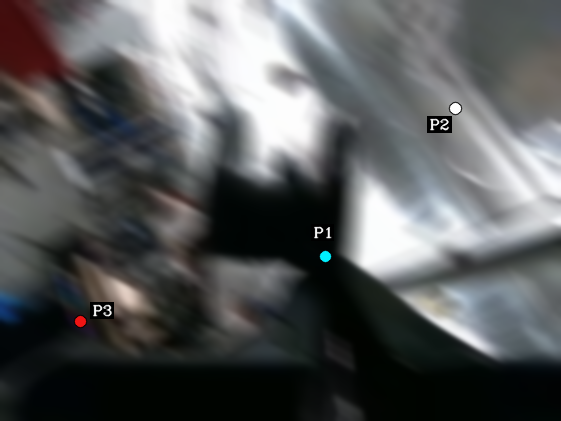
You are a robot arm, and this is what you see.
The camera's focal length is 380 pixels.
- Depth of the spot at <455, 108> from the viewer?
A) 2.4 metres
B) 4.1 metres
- A) 2.4 metres
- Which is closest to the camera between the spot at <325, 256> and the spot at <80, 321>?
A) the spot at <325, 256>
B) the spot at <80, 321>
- A) the spot at <325, 256>
